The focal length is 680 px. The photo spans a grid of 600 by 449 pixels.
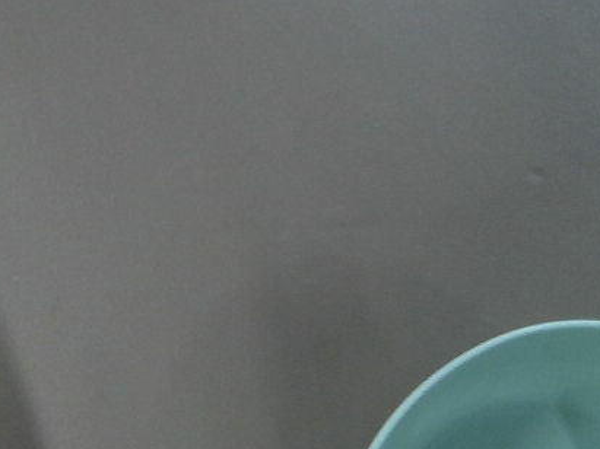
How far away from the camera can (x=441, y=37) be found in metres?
0.228

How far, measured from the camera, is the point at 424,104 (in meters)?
0.221

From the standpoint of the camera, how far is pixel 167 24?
0.224 meters

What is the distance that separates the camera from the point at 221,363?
19.5 cm

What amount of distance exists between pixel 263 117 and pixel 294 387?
0.278 ft

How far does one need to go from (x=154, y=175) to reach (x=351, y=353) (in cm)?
8.1

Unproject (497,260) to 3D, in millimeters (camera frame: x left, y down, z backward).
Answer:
(-61, 11, -208)

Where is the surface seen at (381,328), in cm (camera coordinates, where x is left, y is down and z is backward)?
(-2.4, 3.1, -20.0)

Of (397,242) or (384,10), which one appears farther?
(384,10)

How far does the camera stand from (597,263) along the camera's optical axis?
0.686ft

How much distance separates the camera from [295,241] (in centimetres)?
20.6

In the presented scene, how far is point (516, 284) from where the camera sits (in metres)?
0.206

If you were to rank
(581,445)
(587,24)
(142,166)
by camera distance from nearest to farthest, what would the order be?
(581,445) → (142,166) → (587,24)

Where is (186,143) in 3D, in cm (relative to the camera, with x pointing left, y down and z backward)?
(3.6, -2.5, -21.3)

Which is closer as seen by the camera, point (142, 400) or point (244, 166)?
point (142, 400)

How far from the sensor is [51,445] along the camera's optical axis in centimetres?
18.7

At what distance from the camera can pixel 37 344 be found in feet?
0.638

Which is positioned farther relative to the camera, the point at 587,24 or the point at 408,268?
the point at 587,24

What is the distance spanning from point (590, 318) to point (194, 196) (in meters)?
0.126

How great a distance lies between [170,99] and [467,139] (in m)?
0.097

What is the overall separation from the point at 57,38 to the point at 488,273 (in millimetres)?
156

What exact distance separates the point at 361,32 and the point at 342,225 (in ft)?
0.222

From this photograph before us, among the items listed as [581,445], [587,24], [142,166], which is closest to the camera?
[581,445]
